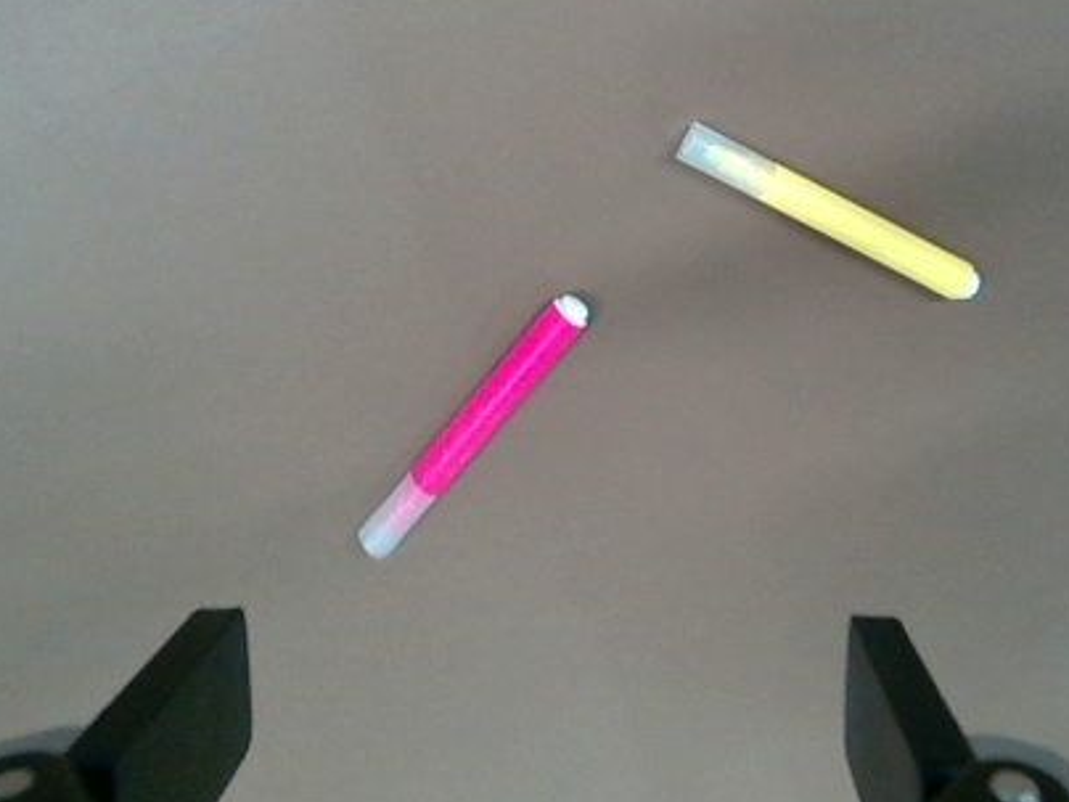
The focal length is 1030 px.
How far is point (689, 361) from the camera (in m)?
0.41
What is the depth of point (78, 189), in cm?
37.0
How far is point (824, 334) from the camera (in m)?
0.42
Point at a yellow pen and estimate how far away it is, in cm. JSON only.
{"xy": [721, 157], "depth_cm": 38.2}
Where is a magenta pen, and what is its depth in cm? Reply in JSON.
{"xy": [551, 334], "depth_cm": 39.3}
